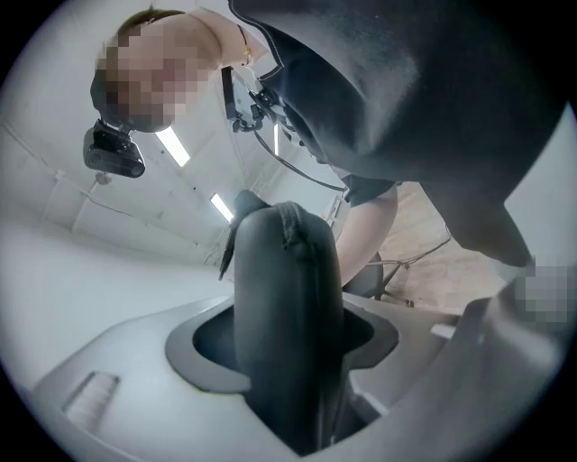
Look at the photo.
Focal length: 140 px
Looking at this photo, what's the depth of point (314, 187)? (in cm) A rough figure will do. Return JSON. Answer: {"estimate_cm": 454}
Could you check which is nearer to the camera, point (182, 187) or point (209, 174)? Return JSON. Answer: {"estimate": "point (182, 187)"}
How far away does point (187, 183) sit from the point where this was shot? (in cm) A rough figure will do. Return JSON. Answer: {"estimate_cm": 210}
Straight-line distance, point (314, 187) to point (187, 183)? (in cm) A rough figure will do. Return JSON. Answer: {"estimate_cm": 374}
